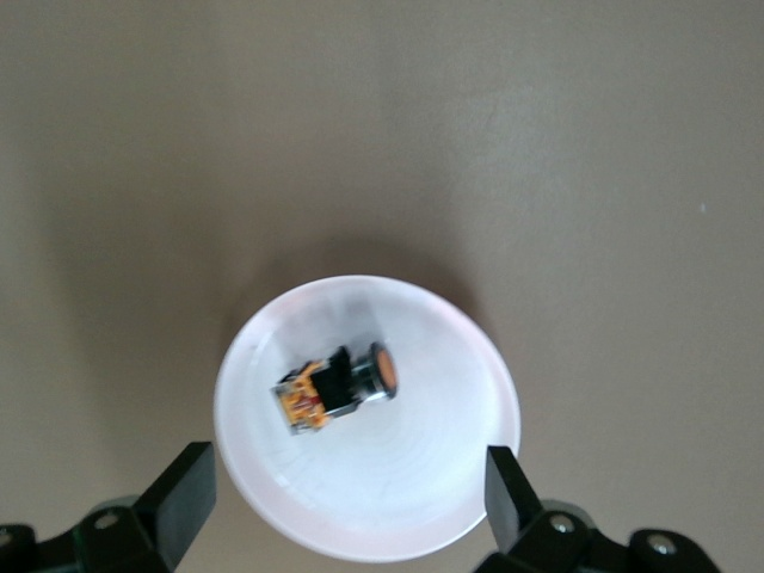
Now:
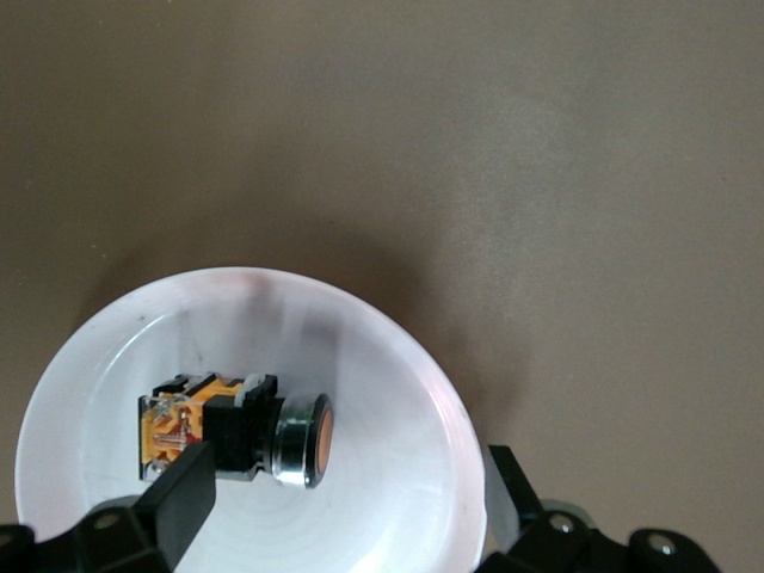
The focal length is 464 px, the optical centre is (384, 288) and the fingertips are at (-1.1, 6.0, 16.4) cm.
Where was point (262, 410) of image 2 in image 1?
[342, 365]
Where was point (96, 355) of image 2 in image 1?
[238, 381]
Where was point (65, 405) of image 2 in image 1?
[234, 416]
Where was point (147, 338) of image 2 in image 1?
[261, 357]
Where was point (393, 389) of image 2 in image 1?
[417, 321]
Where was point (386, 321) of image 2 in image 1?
[393, 282]
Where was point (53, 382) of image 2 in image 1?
[224, 406]
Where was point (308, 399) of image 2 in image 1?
[366, 349]
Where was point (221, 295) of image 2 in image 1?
[291, 312]
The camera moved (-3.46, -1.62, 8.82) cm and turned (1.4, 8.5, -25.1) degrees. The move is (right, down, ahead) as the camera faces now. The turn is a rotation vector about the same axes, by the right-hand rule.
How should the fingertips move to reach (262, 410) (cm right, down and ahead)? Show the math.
Match in image 1: (342, 365)
Lens distortion: small
Without the rotation = (342, 365) rotated by (-1.4, -8.5, 25.1) degrees = (240, 338)
Shift in y = 338 − 410 = -72 px
Pixels from centre = 338 − 288 = 50 px
Depth = (focal length × move down − pixels from centre × move ahead) / shift = (464 × (-1.62) − 50 × 8.82) / (-72) = (-751.68 − 441) / (-72) = -1192.68 / (-72) = 16.6 cm
Right of the camera = (x − centre x) × depth / focal length = (262 − 384) × 16.6 / 464 = -4.4 cm
Down from the camera = (y − centre y) × depth / focal length = (410 − 288) × 16.6 / 464 = 4.4 cm
From the fingertips = (right, down, depth) − fingertips = (-4.4, 4.4, 16.6) − (-1.1, 6.0, 16.4) = (-3.3, -1.6, 0.2) cm
Between the fingers? maybe
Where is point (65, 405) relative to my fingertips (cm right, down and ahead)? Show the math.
Match in image 1: (234, 416)
Lens distortion: small
Without the rotation = (234, 416) rotated by (-1.4, -8.5, 25.1) degrees = (107, 340)
Shift in y = 340 − 405 = -65 px
Pixels from centre = 340 − 288 = 52 px
Depth = (focal length × move down − pixels from centre × move ahead) / shift = (464 × (-1.62) − 52 × 8.82) / (-65) = (-751.68 − 458.64) / (-65) = -1210.32 / (-65) = 18.6 cm
Right of the camera ≈ -13.0 cm
Down from the camera ≈ 4.8 cm
From the fingertips = (right, down, depth) − fingertips = (-13.0, 4.8, 18.6) − (-1.1, 6.0, 16.4) = (-11.9, -1.2, 2.2) cm
Between the fingers? no
